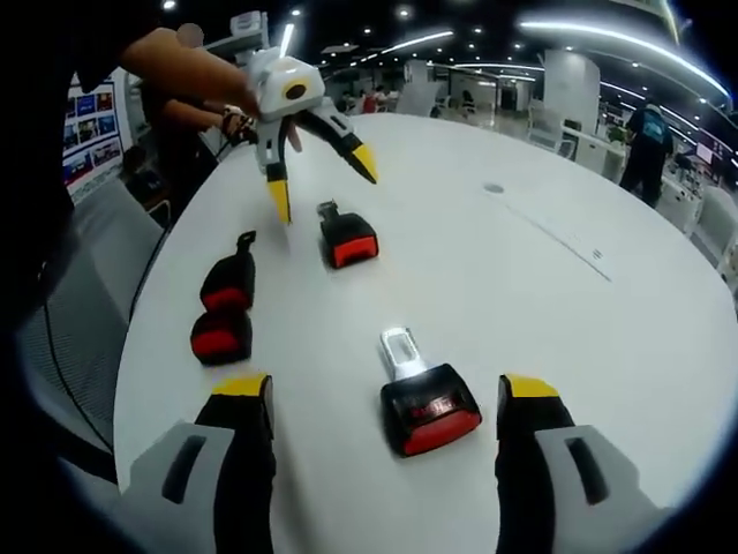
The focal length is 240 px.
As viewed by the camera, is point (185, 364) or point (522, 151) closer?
point (185, 364)

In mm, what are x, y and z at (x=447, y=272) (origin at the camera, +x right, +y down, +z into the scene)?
(68, 2, 226)

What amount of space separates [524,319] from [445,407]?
11.6 centimetres

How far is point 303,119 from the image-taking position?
0.246 meters

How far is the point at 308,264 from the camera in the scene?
251 millimetres

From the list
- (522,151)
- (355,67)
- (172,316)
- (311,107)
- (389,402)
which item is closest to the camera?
(389,402)

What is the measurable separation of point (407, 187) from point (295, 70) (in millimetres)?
261

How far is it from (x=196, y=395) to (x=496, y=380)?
0.229 m

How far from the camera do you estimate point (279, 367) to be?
0.161 meters

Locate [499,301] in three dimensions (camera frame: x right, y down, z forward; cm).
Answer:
(10.7, 2.7, 19.3)

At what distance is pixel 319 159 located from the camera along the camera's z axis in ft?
1.936

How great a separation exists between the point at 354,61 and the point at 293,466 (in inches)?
266.22

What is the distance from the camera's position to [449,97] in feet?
14.020

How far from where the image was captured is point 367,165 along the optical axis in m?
0.261

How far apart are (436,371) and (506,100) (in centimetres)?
583.8

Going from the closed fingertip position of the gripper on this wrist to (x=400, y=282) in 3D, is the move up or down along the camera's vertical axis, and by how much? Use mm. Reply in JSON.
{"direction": "up", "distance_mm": 52}

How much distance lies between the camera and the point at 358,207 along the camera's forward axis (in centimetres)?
34.5

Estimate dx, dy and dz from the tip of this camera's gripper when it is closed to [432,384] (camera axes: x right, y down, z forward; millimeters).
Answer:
(26, 0, -6)

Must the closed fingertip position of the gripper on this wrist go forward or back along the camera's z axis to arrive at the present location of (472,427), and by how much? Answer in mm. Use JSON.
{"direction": "back", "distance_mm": 22}

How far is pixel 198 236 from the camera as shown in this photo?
34.1 centimetres

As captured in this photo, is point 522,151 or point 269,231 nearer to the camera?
point 269,231

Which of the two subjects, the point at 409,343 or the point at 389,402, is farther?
the point at 409,343

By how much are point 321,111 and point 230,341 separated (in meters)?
0.261

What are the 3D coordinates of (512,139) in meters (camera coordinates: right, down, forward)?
(0.578, -0.562, 0.810)

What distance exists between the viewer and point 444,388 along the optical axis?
116mm

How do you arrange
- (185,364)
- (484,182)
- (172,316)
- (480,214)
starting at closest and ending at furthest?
(185,364) → (172,316) → (480,214) → (484,182)

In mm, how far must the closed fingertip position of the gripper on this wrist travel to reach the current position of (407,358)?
40
